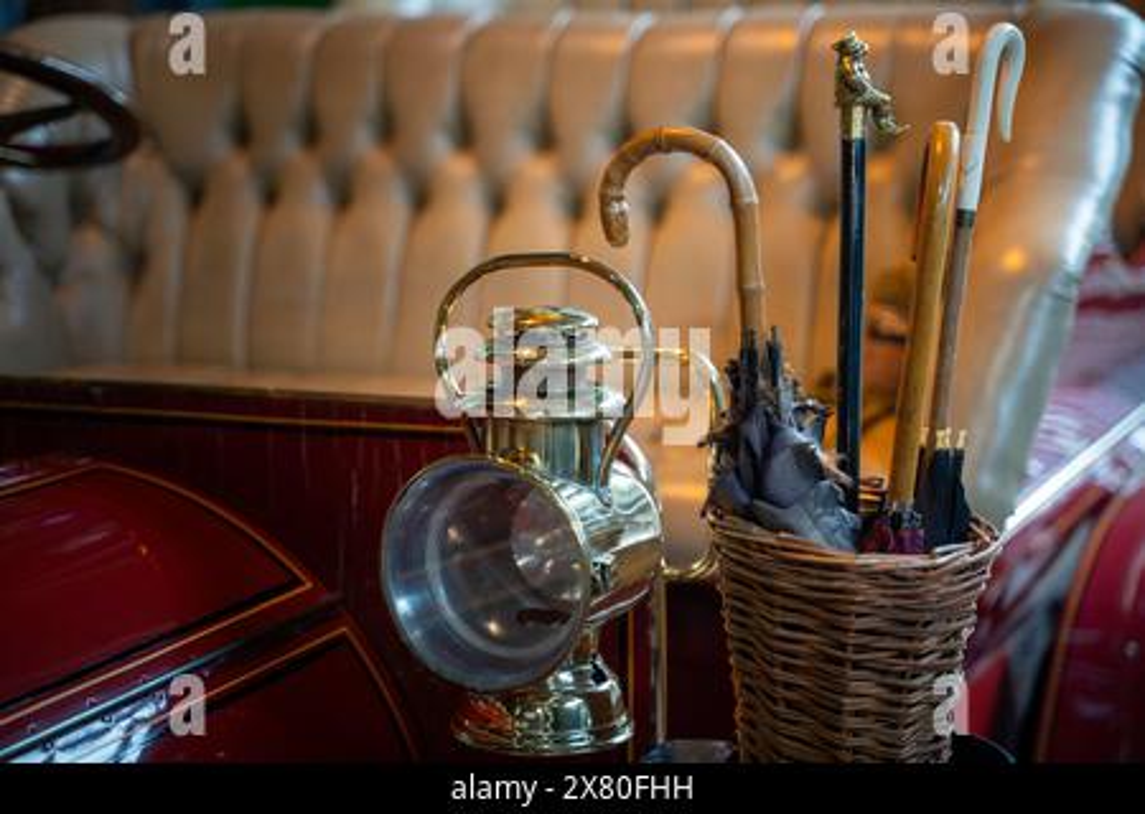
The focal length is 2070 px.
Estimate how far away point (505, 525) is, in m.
1.455
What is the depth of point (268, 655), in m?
1.804
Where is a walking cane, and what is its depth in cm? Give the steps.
Location: (973, 156)
Opposite edges: (932, 543), (998, 24)
Size in the image = √((998 − 932)² + (543 − 24)²) = 523 px
Physical size ≈ 35.2 cm
Depth = focal length × physical size ÷ size in the image = 2070 × 35.2 ÷ 523 = 139.3 cm
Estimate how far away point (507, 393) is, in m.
1.435
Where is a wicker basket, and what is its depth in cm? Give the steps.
Location: (846, 644)
Opposite edges: (728, 644), (965, 642)
Size in the image = √((965 − 728)² + (644 − 642)²) = 237 px
Physical size ≈ 15.5 cm
Depth = focal length × physical size ÷ size in the image = 2070 × 15.5 ÷ 237 = 135.4 cm
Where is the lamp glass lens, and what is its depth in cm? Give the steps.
Location: (484, 573)
Opposite edges: (441, 464), (527, 682)
Size in the image = √((527 − 441)² + (682 − 464)²) = 234 px
Physical size ≈ 16.3 cm
Depth = focal length × physical size ÷ size in the image = 2070 × 16.3 ÷ 234 = 144.2 cm
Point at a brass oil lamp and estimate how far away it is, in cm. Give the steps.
Location: (530, 527)
Opposite edges: (510, 751), (550, 253)
Size in the image = √((550 − 510)² + (751 − 253)²) = 500 px
Physical size ≈ 34.7 cm
Depth = focal length × physical size ÷ size in the image = 2070 × 34.7 ÷ 500 = 143.7 cm
